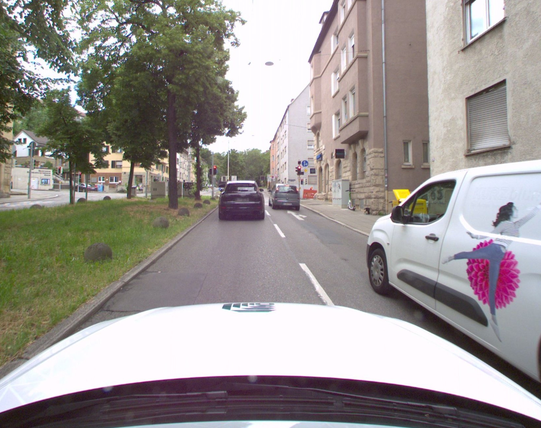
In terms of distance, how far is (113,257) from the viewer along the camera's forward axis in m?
5.65

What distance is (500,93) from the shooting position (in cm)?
859

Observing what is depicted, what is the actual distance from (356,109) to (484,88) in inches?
352

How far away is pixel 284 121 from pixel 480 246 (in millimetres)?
55447

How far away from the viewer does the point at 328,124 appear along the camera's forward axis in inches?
1015

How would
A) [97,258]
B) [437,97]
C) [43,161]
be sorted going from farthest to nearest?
1. [43,161]
2. [437,97]
3. [97,258]

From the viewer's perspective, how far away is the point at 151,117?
14430 millimetres

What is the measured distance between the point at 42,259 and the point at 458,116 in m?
11.5

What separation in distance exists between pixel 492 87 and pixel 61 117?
1676 centimetres

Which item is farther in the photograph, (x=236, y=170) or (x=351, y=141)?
(x=236, y=170)

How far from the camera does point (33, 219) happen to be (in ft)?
29.8

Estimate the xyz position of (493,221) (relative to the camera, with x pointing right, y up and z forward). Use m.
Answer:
(1.84, -0.05, 2.84)

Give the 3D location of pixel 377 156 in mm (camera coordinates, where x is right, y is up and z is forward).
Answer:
(5412, 2963, 16673)

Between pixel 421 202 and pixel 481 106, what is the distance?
290 inches

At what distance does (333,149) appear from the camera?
24355 mm

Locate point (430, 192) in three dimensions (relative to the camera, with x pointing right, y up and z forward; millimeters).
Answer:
(1847, 268, 3880)

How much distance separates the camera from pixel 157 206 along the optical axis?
1513 centimetres

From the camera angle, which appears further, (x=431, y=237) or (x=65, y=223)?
(x=65, y=223)

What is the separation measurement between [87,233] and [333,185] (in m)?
17.0

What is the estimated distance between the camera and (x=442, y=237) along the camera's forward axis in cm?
339

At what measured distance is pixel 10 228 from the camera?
309 inches

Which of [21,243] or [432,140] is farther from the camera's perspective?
[432,140]

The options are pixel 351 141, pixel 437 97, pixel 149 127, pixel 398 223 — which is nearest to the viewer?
pixel 398 223
